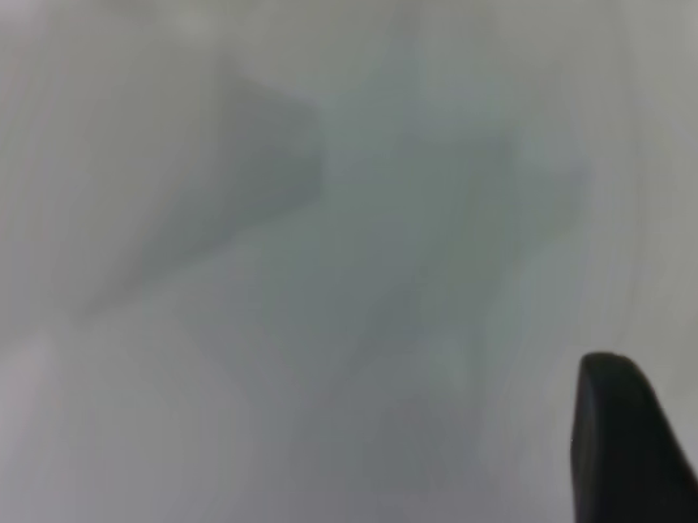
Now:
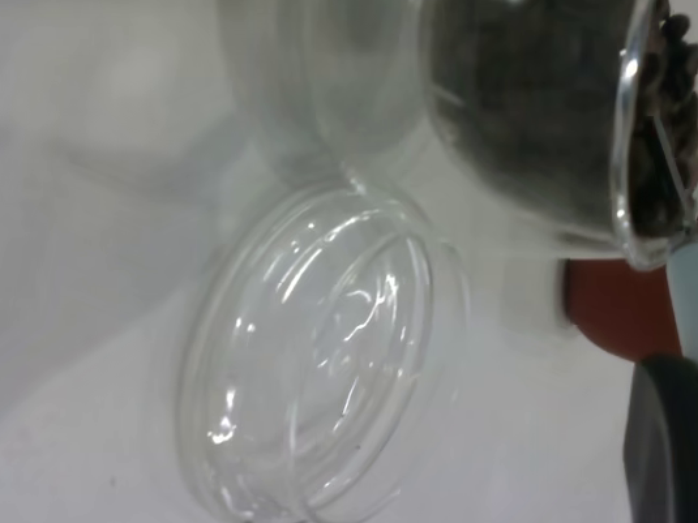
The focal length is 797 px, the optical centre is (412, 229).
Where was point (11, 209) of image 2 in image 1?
out of view
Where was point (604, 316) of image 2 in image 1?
out of view
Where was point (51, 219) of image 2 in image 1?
out of view
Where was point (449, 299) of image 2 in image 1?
out of view
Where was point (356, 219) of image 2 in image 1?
out of view
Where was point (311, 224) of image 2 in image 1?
out of view
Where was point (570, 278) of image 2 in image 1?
out of view
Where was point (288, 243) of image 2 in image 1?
out of view
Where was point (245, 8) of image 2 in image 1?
out of view
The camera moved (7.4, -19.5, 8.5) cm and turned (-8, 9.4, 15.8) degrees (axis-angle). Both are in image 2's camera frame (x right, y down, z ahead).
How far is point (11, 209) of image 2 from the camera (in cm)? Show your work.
Match in image 1: out of view, so can't triangulate
Depth ≈ 13.0 cm
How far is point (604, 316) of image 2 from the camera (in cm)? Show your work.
Match in image 1: out of view, so can't triangulate
Depth ≈ 34.1 cm
